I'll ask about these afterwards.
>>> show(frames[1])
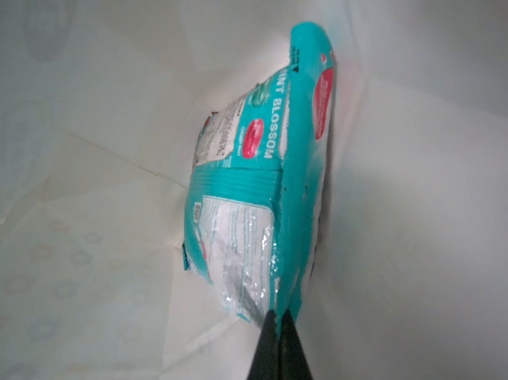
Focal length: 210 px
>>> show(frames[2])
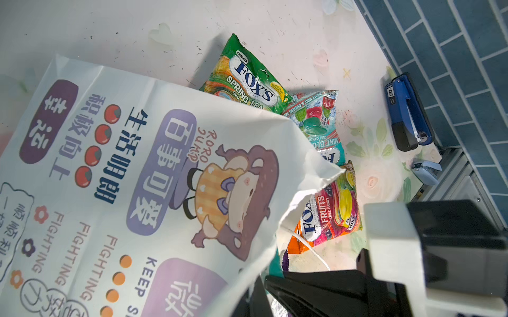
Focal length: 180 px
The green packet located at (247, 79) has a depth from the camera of 27.8 cm.
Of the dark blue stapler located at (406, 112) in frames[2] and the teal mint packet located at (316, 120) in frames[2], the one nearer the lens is the teal mint packet.
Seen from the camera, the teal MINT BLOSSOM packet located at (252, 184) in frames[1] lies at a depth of 11.5 cm.
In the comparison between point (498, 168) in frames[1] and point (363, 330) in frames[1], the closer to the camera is point (498, 168) in frames[1].
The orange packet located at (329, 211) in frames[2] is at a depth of 30.7 cm.
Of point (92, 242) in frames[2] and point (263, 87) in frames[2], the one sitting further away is point (263, 87) in frames[2].
